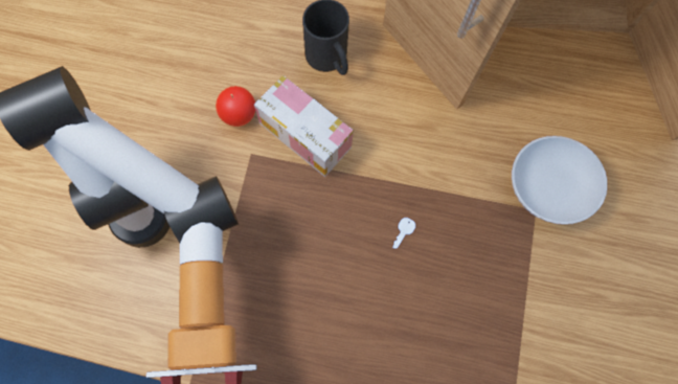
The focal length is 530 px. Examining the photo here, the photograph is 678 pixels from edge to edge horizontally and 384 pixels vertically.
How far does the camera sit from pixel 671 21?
835mm

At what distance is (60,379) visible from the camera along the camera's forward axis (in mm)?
1310

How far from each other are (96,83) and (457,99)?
606mm

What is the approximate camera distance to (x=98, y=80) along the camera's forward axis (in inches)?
35.08

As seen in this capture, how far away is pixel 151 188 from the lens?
629mm

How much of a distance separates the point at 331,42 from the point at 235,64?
185 mm

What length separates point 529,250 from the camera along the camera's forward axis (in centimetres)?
82.2

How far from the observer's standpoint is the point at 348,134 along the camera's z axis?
79.3cm

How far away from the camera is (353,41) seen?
92.2 centimetres

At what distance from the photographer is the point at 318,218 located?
2.718 feet

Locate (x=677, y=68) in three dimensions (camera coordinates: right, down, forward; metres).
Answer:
(0.505, -0.185, 0.838)

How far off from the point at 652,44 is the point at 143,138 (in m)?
0.83

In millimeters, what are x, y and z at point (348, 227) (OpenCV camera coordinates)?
(15, 55, 825)

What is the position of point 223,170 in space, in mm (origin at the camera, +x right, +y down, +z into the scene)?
(-187, -36, 848)

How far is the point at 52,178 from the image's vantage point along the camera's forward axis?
838 millimetres
